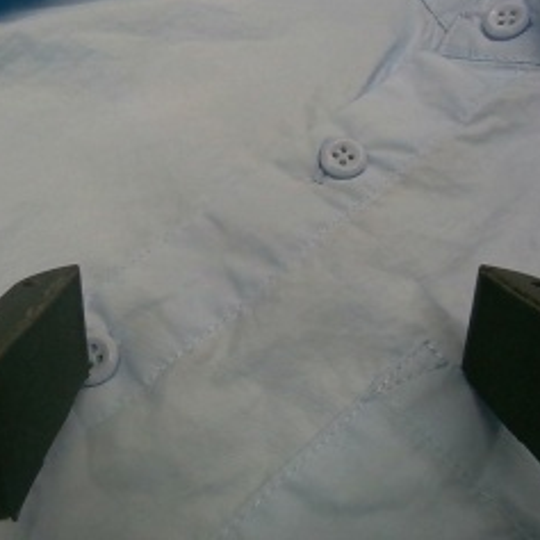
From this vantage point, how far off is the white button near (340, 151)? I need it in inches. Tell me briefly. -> The camera is separated from the white button near (340, 151) by 5.1 inches.
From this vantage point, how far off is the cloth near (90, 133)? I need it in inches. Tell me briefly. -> The camera is separated from the cloth near (90, 133) by 5.6 inches.
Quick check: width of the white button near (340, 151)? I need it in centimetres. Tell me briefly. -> Width-wise, the white button near (340, 151) comes in at 1.2 centimetres.
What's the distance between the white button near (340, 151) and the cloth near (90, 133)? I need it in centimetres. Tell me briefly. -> The distance from the white button near (340, 151) to the cloth near (90, 133) is 7.1 centimetres.
